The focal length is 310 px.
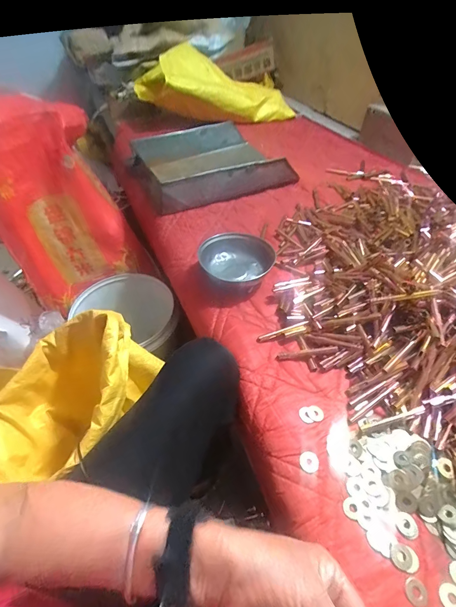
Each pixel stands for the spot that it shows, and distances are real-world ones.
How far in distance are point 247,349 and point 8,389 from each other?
44.2cm

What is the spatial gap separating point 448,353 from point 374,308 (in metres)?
0.113

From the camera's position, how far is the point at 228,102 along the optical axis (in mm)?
1038

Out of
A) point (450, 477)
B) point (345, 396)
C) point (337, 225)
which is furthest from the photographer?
point (337, 225)

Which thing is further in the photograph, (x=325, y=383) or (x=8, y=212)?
(x=8, y=212)

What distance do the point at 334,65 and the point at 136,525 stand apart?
5.255 feet

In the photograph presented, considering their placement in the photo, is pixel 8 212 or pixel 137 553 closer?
pixel 137 553

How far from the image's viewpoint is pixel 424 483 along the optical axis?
0.361m

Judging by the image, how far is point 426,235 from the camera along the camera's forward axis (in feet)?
1.989

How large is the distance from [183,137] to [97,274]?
1.573 feet

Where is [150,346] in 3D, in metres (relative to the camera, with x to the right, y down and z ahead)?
(-0.185, 0.102, 0.748)

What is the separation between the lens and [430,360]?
17.17 inches

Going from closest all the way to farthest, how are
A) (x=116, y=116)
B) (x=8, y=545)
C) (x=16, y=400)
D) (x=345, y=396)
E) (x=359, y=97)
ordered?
(x=8, y=545), (x=345, y=396), (x=16, y=400), (x=359, y=97), (x=116, y=116)

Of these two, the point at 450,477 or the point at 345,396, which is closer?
the point at 450,477

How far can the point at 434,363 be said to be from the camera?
17.05 inches

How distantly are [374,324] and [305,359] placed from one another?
124 mm

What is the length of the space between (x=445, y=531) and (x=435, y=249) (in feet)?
1.417

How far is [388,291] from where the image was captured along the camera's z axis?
0.488 meters

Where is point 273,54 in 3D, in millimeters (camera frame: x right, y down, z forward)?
(201, -1110, 1394)

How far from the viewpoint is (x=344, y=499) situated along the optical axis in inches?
14.19

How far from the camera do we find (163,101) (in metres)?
1.063

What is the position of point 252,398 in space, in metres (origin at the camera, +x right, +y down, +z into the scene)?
(0.035, 0.135, 0.446)

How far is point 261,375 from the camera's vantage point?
1.533ft
